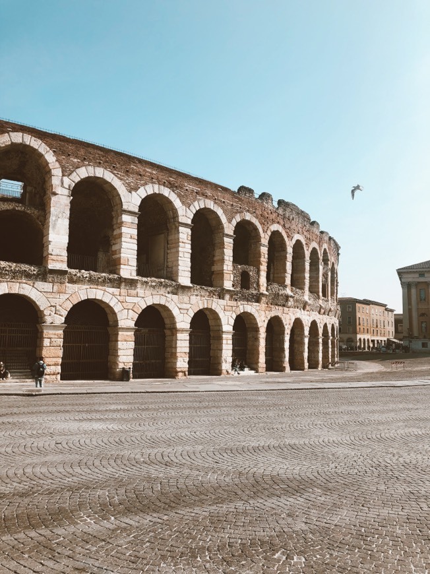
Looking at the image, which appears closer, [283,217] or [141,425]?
[141,425]

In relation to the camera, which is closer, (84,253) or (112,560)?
(112,560)

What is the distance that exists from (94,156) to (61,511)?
1911 centimetres

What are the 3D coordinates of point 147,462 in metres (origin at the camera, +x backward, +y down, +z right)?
(-7.16, 2.69, -1.04)

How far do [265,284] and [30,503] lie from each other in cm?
2458

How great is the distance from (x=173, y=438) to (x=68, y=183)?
15.0 metres

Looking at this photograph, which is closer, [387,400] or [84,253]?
[387,400]

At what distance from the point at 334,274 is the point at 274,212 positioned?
1512 cm

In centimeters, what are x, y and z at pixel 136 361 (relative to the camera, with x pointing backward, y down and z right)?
(-2389, 379, -403)

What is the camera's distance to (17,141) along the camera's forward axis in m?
19.7

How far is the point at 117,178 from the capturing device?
22.3 meters

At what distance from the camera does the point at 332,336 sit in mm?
41844

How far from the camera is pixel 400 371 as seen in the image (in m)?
35.2

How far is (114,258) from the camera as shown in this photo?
22438 mm

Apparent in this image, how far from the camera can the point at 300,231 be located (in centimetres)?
3338

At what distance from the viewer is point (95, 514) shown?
5012mm

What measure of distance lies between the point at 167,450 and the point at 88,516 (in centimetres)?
311

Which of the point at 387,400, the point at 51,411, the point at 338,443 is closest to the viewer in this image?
the point at 338,443

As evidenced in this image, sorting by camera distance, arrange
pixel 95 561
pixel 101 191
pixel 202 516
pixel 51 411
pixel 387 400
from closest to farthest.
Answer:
pixel 95 561 → pixel 202 516 → pixel 51 411 → pixel 387 400 → pixel 101 191

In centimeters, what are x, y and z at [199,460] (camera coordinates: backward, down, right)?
(-738, 273, -24)

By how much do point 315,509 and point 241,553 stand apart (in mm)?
1471

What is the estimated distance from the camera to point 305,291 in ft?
110

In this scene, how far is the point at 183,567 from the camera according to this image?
154 inches
